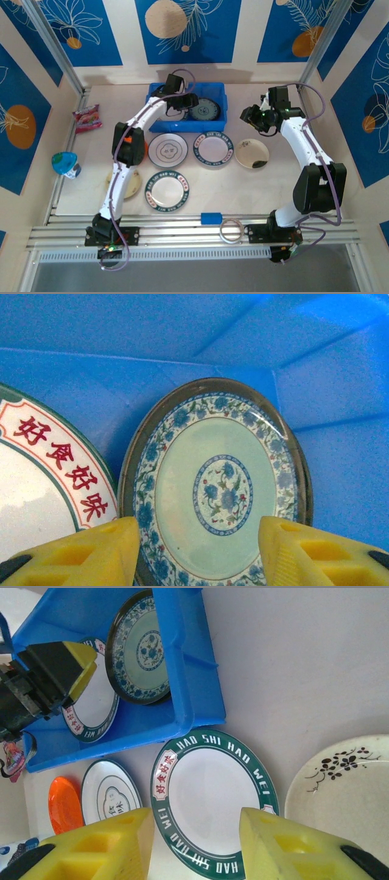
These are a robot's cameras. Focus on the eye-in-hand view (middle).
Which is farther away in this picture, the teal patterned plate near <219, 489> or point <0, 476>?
Farther: the teal patterned plate near <219, 489>
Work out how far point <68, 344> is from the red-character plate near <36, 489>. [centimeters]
Somewhere around 7.5 centimeters.
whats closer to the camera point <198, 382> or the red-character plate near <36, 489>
The red-character plate near <36, 489> is closer.
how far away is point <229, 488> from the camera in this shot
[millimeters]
I'd estimate 168 millimeters.
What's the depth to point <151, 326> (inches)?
Depth: 4.8 inches.
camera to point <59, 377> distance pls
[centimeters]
Close to 13.0 centimeters.
